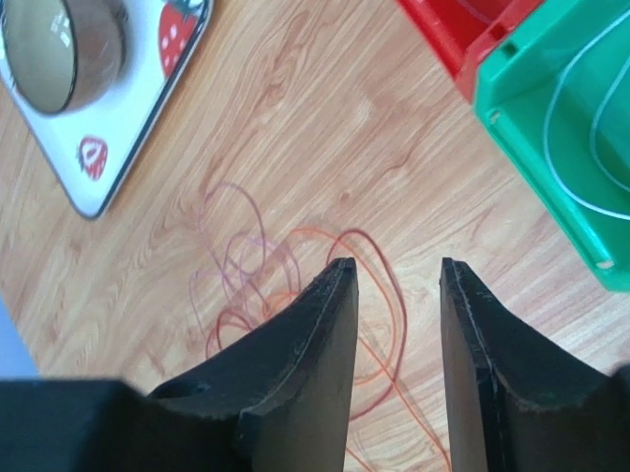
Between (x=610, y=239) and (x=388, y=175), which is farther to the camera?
(x=388, y=175)

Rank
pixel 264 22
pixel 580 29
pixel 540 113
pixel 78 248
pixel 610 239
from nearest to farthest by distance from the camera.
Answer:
1. pixel 580 29
2. pixel 610 239
3. pixel 540 113
4. pixel 264 22
5. pixel 78 248

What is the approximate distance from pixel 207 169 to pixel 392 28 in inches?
9.29

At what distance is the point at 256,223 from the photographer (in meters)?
0.522

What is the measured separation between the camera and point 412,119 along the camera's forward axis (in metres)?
0.384

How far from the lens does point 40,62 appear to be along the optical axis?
0.599 metres

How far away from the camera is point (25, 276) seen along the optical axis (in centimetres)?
90.3

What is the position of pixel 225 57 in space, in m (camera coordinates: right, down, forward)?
(-0.070, -0.145, 0.494)

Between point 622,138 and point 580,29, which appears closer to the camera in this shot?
point 580,29

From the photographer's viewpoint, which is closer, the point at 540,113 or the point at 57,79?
the point at 540,113

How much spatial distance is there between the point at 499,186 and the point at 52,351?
74.6 centimetres

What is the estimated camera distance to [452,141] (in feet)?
1.209

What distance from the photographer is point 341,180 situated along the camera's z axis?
442 millimetres

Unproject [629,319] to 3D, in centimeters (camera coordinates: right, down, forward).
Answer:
(17.6, 4.7, 31.9)

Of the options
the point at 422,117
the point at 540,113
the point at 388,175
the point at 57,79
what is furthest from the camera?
the point at 57,79

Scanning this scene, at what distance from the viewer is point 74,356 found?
0.856 m

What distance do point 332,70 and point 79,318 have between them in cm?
54.6

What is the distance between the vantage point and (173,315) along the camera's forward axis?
2.148 feet

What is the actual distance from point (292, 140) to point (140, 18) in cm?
20.5

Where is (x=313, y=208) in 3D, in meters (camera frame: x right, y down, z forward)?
(0.001, -0.022, 0.470)

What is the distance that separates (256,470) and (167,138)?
54.9 cm

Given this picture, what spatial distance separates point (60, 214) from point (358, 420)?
18.57 inches

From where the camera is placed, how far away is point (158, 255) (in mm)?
644
